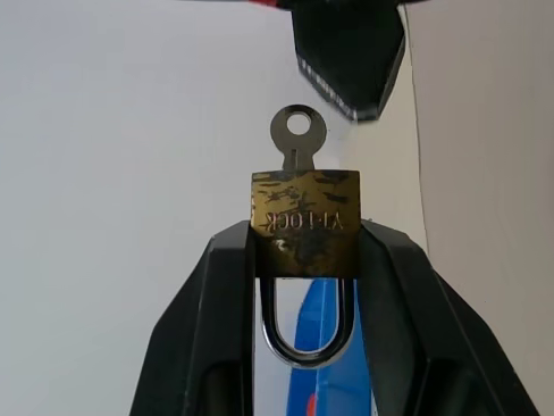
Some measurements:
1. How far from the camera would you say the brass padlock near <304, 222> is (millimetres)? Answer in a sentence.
The brass padlock near <304, 222> sits 95 millimetres from the camera.
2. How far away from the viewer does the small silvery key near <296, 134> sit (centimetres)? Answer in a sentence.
Measured from the camera, the small silvery key near <296, 134> is 11.2 centimetres away.
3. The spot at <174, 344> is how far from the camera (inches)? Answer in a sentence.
The distance between the lens and the spot at <174, 344> is 2.5 inches.
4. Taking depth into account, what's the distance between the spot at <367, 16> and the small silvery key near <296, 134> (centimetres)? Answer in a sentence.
The 3D distance between the spot at <367, 16> and the small silvery key near <296, 134> comes to 3.4 centimetres.
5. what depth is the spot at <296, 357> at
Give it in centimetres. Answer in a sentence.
Relative to the camera, the spot at <296, 357> sits at a depth of 9.6 centimetres.
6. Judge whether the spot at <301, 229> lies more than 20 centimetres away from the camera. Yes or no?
no
